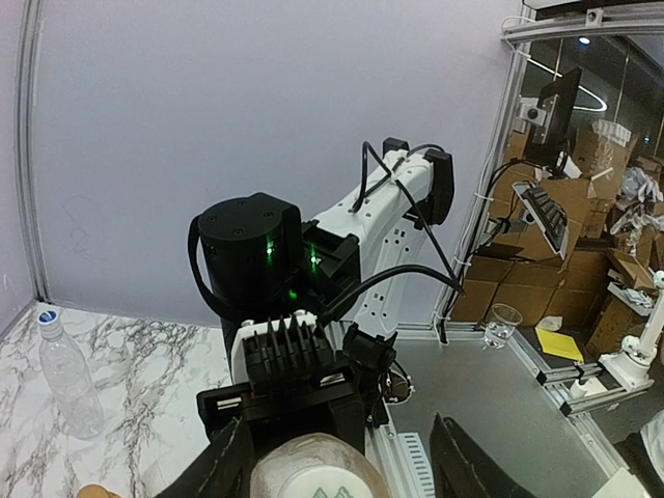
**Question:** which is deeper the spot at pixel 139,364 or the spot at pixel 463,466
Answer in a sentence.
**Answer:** The spot at pixel 139,364 is deeper.

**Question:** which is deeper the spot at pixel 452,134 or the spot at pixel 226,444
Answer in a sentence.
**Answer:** The spot at pixel 452,134 is deeper.

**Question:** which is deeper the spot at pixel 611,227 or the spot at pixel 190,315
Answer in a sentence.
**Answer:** The spot at pixel 611,227 is deeper.

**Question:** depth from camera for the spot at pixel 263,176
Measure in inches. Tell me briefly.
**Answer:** Around 25.7 in.

